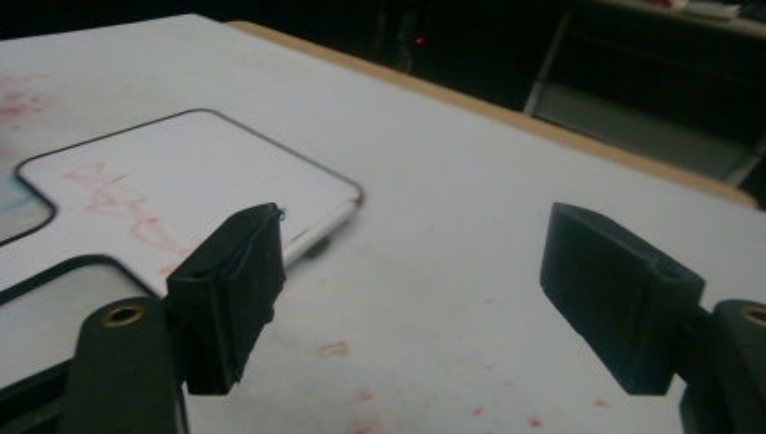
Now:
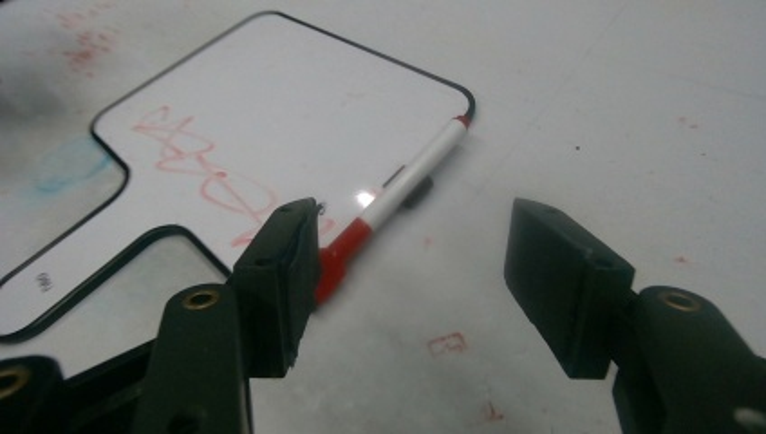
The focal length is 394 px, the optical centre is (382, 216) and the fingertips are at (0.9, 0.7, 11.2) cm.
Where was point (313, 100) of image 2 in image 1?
[240, 176]
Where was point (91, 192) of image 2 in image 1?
[6, 223]
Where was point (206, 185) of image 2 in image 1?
[137, 227]
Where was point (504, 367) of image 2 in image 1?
[375, 365]
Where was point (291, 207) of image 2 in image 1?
[246, 213]
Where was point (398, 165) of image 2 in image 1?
[303, 228]
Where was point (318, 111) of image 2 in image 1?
[243, 184]
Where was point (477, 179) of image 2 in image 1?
[362, 244]
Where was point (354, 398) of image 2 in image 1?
[258, 388]
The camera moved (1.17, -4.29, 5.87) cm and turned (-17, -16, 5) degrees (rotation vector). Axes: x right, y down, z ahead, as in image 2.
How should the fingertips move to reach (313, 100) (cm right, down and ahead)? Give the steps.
In image 1: (240, 176)
Lens distortion: small
Corrected for the turn = (240, 176) rotated by (17, 16, -5) degrees = (343, 65)
Parallax in y = 65 - 100 = -35 px
Pixels from centre = 65 - 216 = -151 px
Depth = (focal length * move down - pixels from centre * move ahead) / parallax = (394 * (-4.29) - (-151) * 5.87) / (-35) = (-1690.26 - (-886.37)) / (-35) = -803.89 / (-35) = 23.0 cm
Right of the camera = (x - centre x) * depth / focal length = (313 - 382) * 23.0 / 394 = -4.0 cm
Down from the camera = (y - centre y) * depth / focal length = (100 - 216) * 23.0 / 394 = -6.8 cm
Offset = (right, down, depth) - fingertips = (-4.0, -6.8, 23.0) - (0.9, 0.7, 11.2) = (-4.9, -7.5, 11.8) cm
Between the fingers? no
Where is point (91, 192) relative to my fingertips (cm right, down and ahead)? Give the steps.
In image 1: (6, 223)
Lens distortion: small
Corrected for the turn = (6, 223) rotated by (17, 16, -5) degrees = (166, 136)
Parallax in x = 166 - 91 = 75 px
Pixels from centre = 166 - 382 = -216 px
Depth = (focal length * move right - pixels from centre * move ahead) / parallax = (394 * 1.17 - (-216) * 5.87) / 75 = (460.98 - (-1267.92)) / 75 = 1728.9 / 75 = 23.1 cm
Right of the camera = (x - centre x) * depth / focal length = (91 - 382) * 23.1 / 394 = -17.1 cm
Down from the camera = (y - centre y) * depth / focal length = (192 - 216) * 23.1 / 394 = -1.4 cm
Offset = (right, down, depth) - fingertips = (-17.1, -1.4, 23.1) - (0.9, 0.7, 11.2) = (-18.0, -2.1, 11.9) cm
Between the fingers? no
